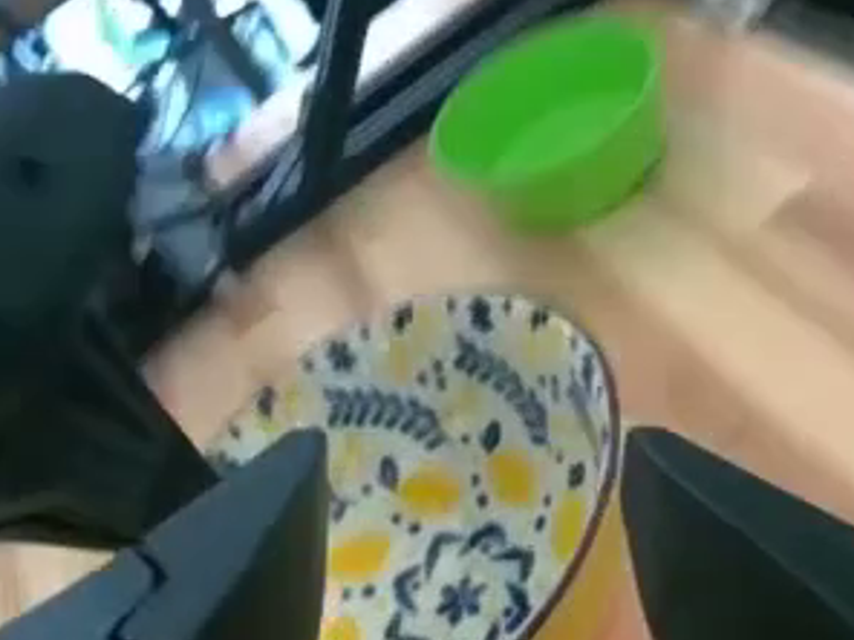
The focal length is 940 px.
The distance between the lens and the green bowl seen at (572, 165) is 417 millimeters.
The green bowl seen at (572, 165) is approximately 116 millimeters in width.
